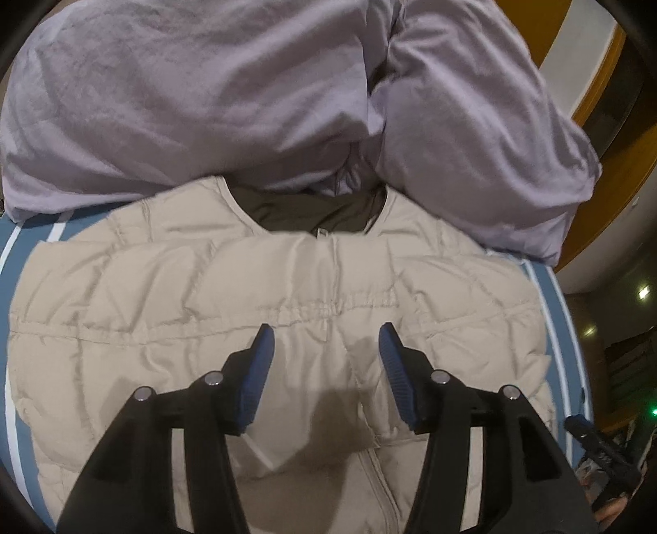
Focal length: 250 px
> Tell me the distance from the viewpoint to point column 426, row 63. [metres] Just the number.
0.194
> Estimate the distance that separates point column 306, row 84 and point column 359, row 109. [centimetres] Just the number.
6.3
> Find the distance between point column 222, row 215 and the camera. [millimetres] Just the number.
227
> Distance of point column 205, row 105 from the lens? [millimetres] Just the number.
181
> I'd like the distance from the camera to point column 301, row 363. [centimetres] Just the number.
14.2
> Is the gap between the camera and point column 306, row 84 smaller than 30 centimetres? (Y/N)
Y
